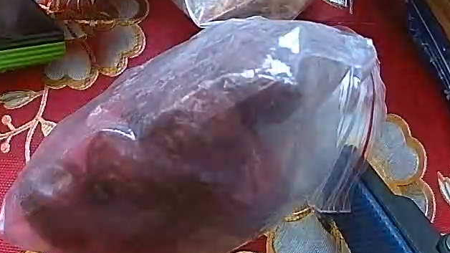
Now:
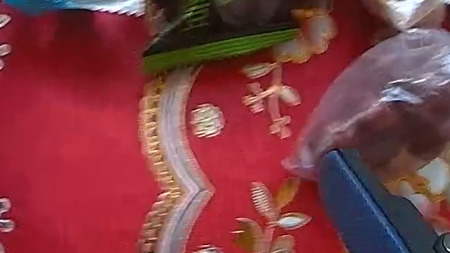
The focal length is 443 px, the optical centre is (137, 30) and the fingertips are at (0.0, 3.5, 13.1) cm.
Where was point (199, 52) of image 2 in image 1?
out of view
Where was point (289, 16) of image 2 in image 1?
[53, 25]
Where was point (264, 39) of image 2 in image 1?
[17, 56]
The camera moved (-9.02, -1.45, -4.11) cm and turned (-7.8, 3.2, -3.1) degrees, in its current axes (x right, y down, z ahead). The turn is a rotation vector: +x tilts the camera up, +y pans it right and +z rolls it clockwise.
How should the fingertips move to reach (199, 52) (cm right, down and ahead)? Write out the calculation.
In image 1: out of view, so can't triangulate
Depth ≈ 15.5 cm
Right of the camera = (x - centre x) * depth / focal length = (199 - 137) * 15.5 / 443 = 2.2 cm
Down from the camera = (y - centre y) * depth / focal length = (52 - 30) * 15.5 / 443 = 0.8 cm
From the fingertips = (right, down, depth) - fingertips = (2.2, 0.8, 15.5) - (0.0, 3.5, 13.1) = (2.2, -2.7, 2.4) cm
Between the fingers? no
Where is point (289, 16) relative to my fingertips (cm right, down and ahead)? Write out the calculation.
In image 1: (53, 25)
Lens distortion: small
Without the rotation = (53, 25) rotated by (7.8, -3.2, 3.1) degrees = (28, -42)
Parallax in x = 28 - 289 = -261 px
Pixels from centre = 28 - 137 = -109 px
Depth = (focal length * move right - pixels from centre * move ahead) / parallax = (443 * (-9.02) - (-109) * (-4.11)) / (-261) = (-3995.86 - 447.99) / (-261) = -4443.85 / (-261) = 17.0 cm
Right of the camera ≈ 6.1 cm
Down from the camera ≈ -0.6 cm
From the fingertips = (right, down, depth) - fingertips = (6.1, -0.6, 17.0) - (0.0, 3.5, 13.1) = (6.1, -4.1, 3.9) cm
Between the fingers? no
